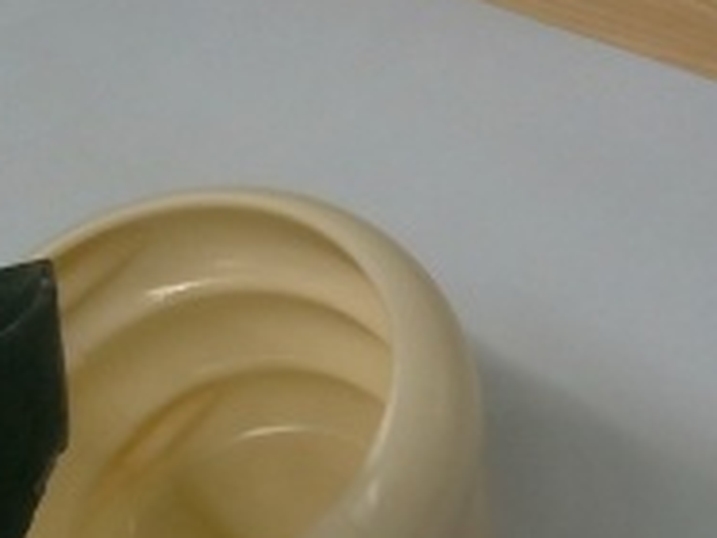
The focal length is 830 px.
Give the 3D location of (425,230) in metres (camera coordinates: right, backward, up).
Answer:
(0.023, -0.281, 0.013)

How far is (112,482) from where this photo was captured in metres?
0.208

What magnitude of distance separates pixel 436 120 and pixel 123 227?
172mm

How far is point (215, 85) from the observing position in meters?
0.349

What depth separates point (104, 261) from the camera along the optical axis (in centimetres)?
17.5

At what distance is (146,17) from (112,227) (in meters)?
0.253

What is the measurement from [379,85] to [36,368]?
27.1 centimetres

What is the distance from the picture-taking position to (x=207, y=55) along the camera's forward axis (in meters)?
0.365

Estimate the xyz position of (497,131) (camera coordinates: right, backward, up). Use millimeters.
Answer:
(52, -308, 51)

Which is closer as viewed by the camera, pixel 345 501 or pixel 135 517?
pixel 345 501

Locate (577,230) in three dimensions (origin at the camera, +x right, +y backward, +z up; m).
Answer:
(0.072, -0.272, 0.013)

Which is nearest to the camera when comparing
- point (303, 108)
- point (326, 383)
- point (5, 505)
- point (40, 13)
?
point (5, 505)

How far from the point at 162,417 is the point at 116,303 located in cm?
4.1

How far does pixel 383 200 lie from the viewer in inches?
11.55

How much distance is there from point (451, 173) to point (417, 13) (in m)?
0.103

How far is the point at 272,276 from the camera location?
180 mm

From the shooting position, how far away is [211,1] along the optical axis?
39.2 centimetres

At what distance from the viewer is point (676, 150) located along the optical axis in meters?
0.289

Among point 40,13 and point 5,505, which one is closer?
point 5,505

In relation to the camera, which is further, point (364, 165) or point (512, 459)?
point (364, 165)

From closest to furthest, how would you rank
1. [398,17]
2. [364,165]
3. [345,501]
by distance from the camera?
1. [345,501]
2. [364,165]
3. [398,17]

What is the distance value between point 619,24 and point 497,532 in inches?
9.96

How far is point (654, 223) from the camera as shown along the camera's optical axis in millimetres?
269
